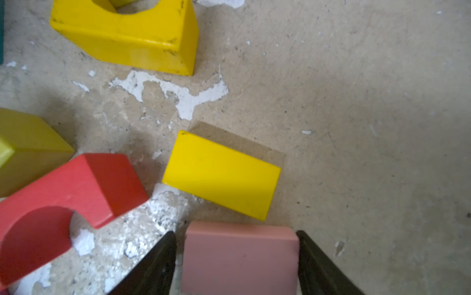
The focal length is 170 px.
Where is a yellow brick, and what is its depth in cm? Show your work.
Position in the image: (211, 171)
Endpoints: (170, 155), (273, 194)
Size in the image = √((273 − 170)² + (194 − 155)²) = 110 px
Physical size ≈ 5.7 cm
Depth = focal length × physical size / size in the image = 170 × 5.7 / 110 = 8.8 cm
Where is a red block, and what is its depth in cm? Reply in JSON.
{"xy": [94, 186], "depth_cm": 6.9}
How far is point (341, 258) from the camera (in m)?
0.103
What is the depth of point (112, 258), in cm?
9.6
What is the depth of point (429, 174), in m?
0.109
